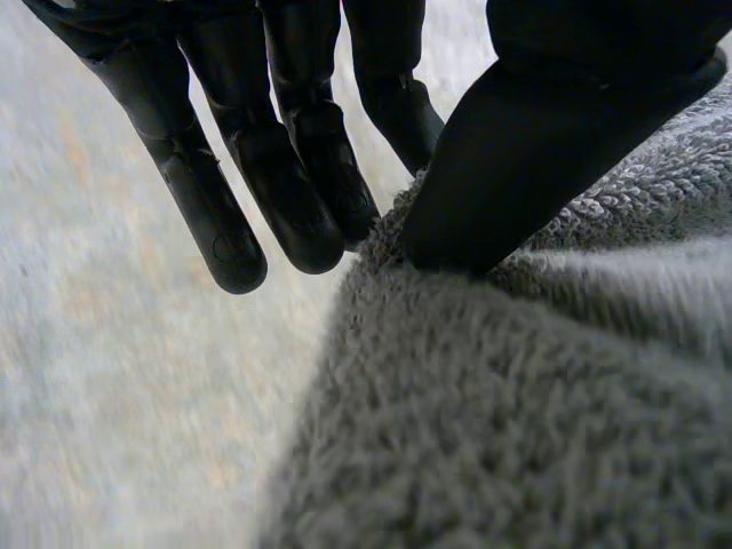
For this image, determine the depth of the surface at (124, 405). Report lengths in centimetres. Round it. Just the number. 55
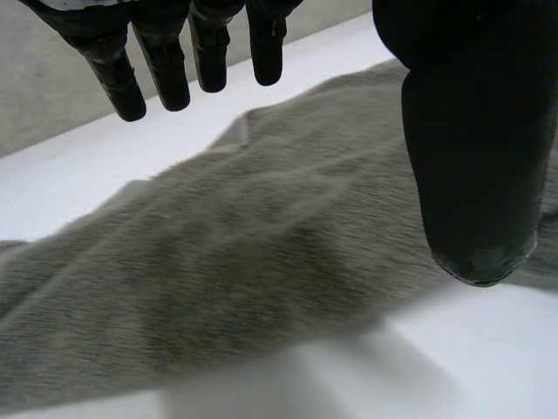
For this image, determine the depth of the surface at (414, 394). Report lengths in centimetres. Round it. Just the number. 21
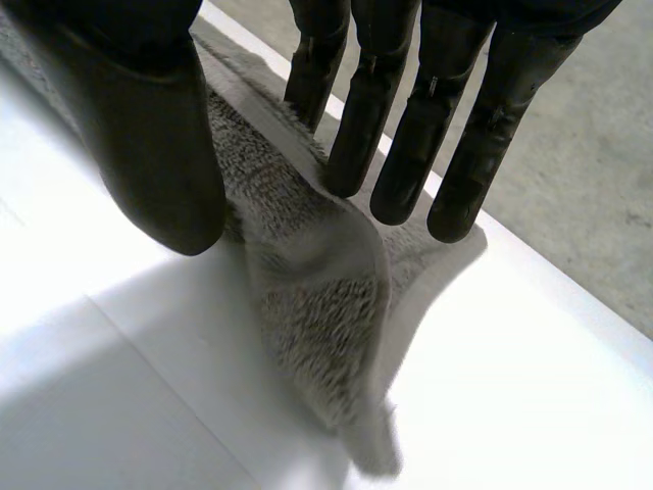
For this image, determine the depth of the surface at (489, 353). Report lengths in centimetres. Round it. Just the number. 33
